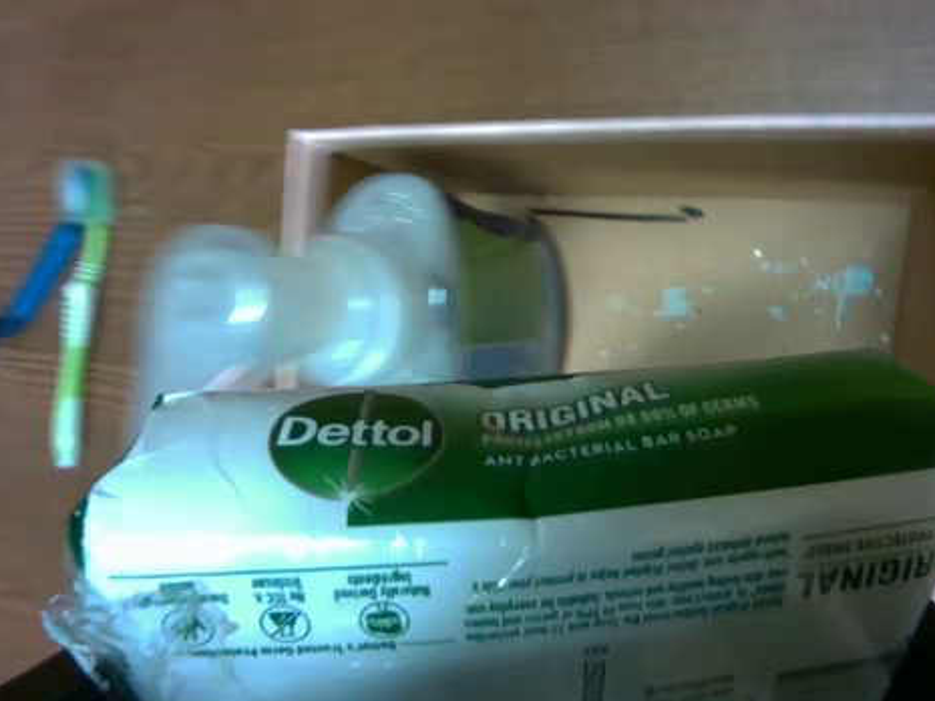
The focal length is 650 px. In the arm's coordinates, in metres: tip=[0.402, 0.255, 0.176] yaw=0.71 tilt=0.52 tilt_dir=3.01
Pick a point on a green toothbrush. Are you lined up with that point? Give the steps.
Green toothbrush: at (87, 201)
Spot straight below the gripper: (533, 598)
Offset right in the picture ≈ -0.345 m
Offset up in the picture ≈ 0.112 m
Picture right, in the arm's axes = (cos(yaw), sin(yaw)) = (cos(0.71), sin(0.71)) = (0.758, 0.652)
Picture up, in the arm's axes = (-sin(yaw), cos(yaw)) = (-0.652, 0.758)
Move = offset right × picture right + offset up × picture up = -0.345 × (0.758, 0.652) + 0.112 × (-0.652, 0.758) = (-0.335, -0.140) m
Target = tip + move = (0.402, 0.255) + (-0.335, -0.140) = (0.067, 0.115) m
Length of the move = √((-0.335)² + (-0.140)²) = 0.363 m
Lined up (within 0.02 m)? 0.363 ≥ 0.02, so no
